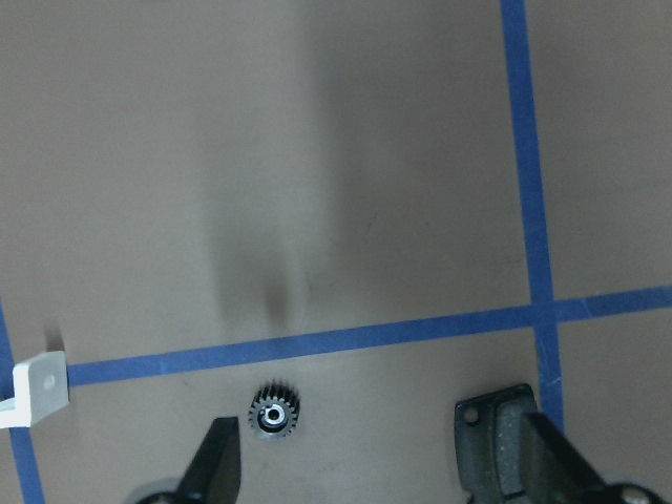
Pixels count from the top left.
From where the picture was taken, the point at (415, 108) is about 8.0 inches away.
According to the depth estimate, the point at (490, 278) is 8.4 inches from the camera.
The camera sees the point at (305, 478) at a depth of 8.8 inches.
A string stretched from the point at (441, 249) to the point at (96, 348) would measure 6.3 inches.
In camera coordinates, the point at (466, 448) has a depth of 8.6 inches.
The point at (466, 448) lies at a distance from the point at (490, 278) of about 3.0 inches.
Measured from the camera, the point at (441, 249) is 8.3 inches away.
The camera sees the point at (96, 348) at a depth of 8.5 inches.
